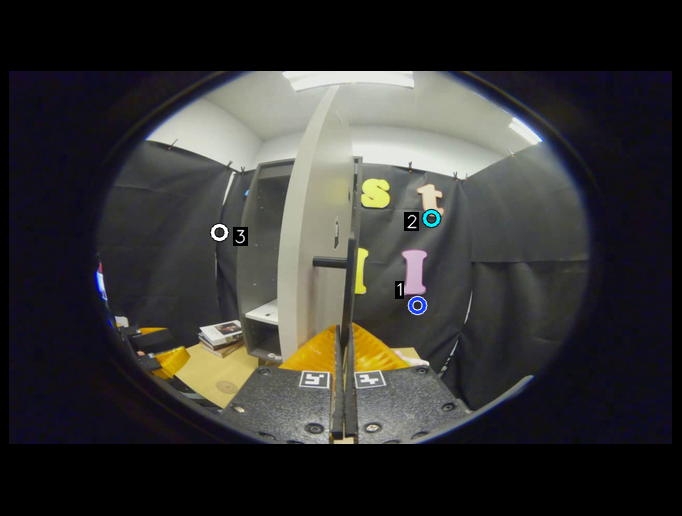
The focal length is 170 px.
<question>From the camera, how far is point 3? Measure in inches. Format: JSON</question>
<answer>{"estimate_in": 18.8}</answer>
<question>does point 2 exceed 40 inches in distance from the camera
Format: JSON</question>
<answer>{"estimate": false}</answer>
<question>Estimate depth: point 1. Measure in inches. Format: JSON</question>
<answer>{"estimate_in": 19.0}</answer>
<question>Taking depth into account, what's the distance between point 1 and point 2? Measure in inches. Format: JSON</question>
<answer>{"estimate_in": 12.9}</answer>
